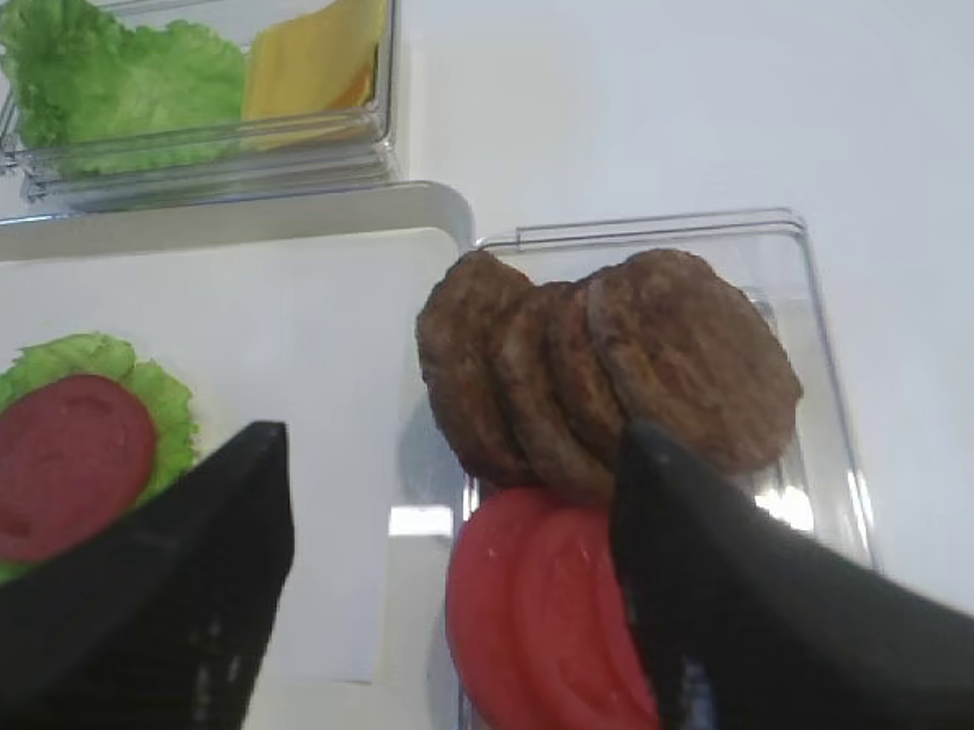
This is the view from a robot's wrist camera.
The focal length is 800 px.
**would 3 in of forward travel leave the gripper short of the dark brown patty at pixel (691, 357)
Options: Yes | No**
Yes

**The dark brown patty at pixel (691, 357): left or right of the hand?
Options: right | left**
right

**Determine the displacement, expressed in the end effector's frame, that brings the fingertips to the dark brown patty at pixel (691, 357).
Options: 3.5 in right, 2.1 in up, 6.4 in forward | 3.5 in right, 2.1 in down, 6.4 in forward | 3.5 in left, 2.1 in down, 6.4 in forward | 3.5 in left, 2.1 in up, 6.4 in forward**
3.5 in right, 2.1 in down, 6.4 in forward

